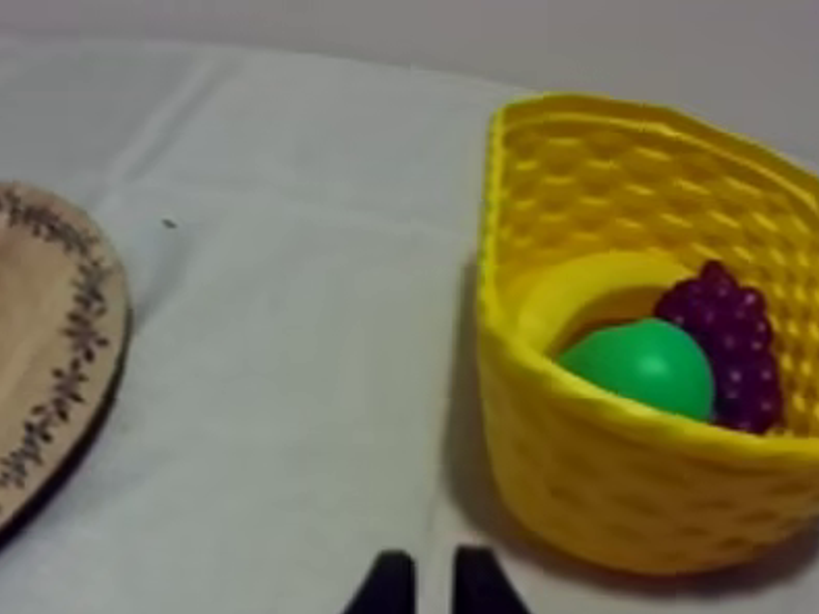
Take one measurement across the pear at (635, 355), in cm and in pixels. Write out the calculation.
Real size: about 5.8 cm
Endpoints: (585, 338), (712, 383)
Size in the image = sqrt((712 - 585)^2 + (383 - 338)^2) = 135 px
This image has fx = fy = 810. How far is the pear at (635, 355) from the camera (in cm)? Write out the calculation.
Depth = focal length * real size / size in the image = 810 * 5.8 / 135 = 34.8 cm
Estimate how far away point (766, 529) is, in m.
0.28
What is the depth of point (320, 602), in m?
0.29
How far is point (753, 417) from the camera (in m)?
0.34
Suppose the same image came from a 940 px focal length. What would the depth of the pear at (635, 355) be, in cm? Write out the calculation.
Depth = focal length * real size / size in the image = 940 * 5.8 / 135 = 40.4 cm
